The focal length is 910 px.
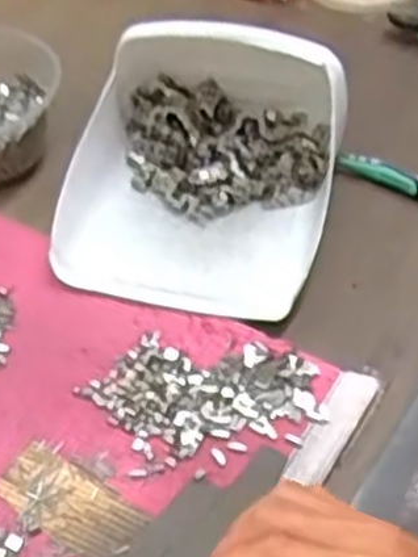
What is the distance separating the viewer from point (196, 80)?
2.028 ft

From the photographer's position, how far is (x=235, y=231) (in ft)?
1.852

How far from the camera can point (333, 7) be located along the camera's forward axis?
75.9 cm

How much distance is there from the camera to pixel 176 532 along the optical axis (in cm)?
42.0

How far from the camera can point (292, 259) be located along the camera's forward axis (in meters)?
0.534

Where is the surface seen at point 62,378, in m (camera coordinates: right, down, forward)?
(-0.078, 0.054, 0.485)

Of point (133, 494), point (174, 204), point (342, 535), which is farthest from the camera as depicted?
point (174, 204)

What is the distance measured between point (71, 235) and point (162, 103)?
0.120 m

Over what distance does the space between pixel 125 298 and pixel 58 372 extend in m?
0.061

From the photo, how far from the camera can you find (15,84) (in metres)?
0.628

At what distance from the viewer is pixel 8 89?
2.069 ft

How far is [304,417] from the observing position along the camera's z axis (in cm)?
46.4

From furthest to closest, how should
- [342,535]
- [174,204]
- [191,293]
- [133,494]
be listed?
[174,204]
[191,293]
[133,494]
[342,535]

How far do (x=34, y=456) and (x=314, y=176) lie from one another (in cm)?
25.1

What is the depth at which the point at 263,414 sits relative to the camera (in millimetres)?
464

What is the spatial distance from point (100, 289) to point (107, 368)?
0.177ft

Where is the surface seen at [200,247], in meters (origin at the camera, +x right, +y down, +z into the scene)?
(-0.005, -0.018, 0.558)

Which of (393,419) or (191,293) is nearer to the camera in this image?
(393,419)

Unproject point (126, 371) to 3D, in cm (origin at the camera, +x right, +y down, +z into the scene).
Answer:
(-4.4, 5.0, 48.3)

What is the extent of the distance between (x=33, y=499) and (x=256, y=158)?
26.3cm

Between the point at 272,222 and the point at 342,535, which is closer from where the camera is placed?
the point at 342,535

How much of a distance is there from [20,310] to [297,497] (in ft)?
0.681
